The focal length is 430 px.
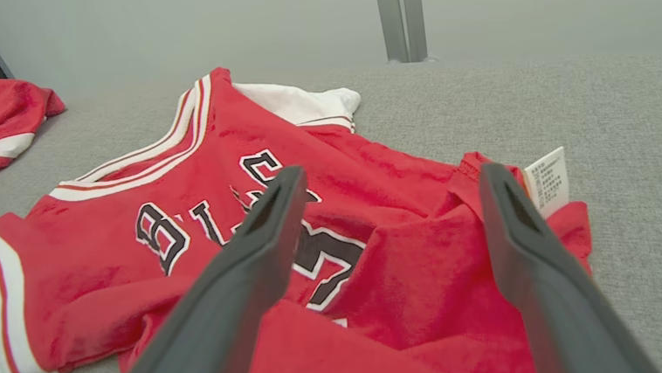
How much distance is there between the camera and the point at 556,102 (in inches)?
12.23

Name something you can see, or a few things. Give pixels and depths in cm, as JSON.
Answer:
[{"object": "white label", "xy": [546, 181], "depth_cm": 19.1}]

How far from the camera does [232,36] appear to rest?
0.847 m

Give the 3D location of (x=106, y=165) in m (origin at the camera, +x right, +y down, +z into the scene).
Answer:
(-0.190, -0.019, 0.385)

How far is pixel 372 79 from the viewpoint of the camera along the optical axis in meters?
0.420

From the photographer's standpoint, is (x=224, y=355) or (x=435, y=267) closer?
(x=224, y=355)

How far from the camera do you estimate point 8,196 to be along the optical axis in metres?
0.399

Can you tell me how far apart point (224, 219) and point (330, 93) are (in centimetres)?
14.7

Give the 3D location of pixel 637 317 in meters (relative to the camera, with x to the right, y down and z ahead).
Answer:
(0.132, 0.057, 0.177)

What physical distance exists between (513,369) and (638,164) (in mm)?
164

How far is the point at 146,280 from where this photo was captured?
23.7cm

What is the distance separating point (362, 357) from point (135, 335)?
11.8 cm

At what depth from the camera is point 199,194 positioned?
0.312 m

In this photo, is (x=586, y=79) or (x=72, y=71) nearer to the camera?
(x=586, y=79)

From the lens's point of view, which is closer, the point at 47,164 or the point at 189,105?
the point at 189,105

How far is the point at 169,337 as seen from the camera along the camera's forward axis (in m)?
0.068

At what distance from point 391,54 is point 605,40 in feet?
1.170

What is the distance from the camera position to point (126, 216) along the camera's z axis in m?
0.297
